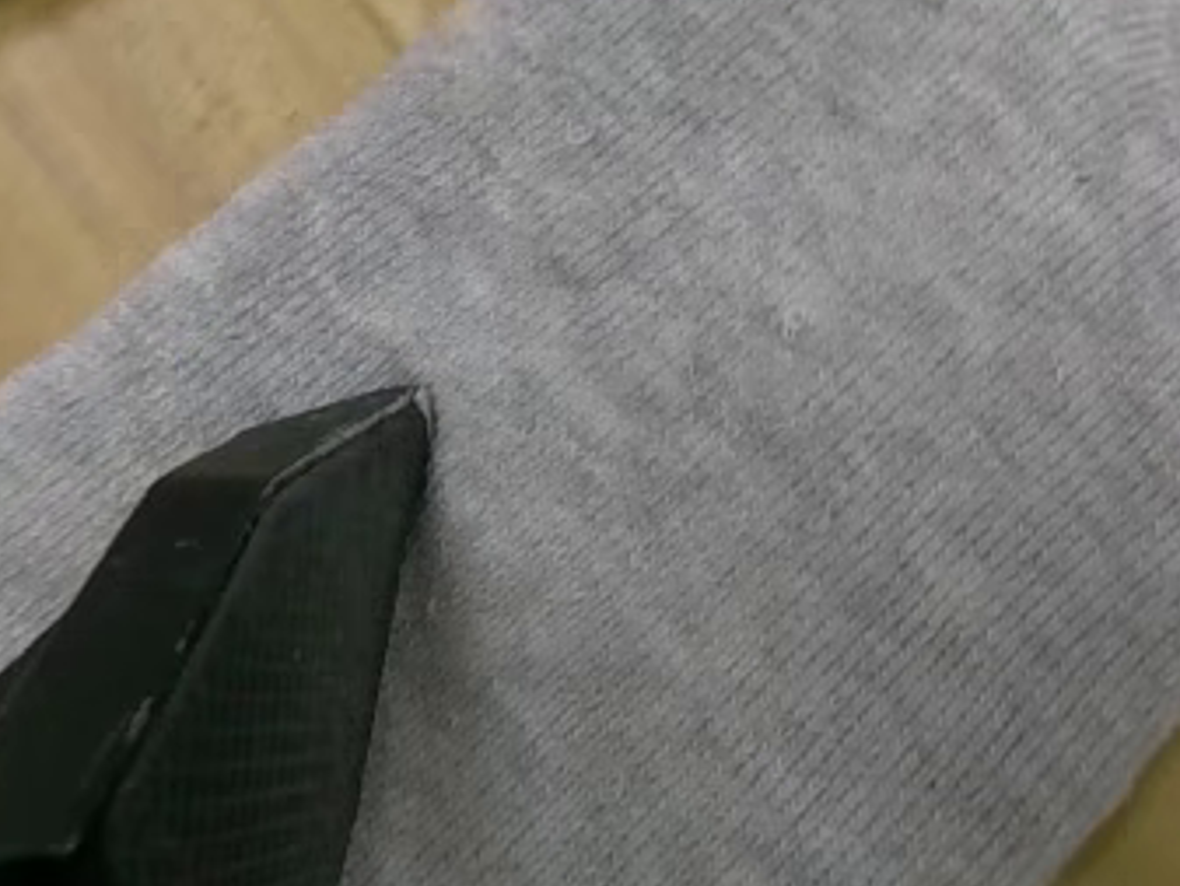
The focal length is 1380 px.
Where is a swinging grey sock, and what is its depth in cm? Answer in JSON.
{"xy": [898, 239], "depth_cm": 10.6}
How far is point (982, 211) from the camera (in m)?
0.107
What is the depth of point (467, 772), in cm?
9.4
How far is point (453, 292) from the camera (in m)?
0.106
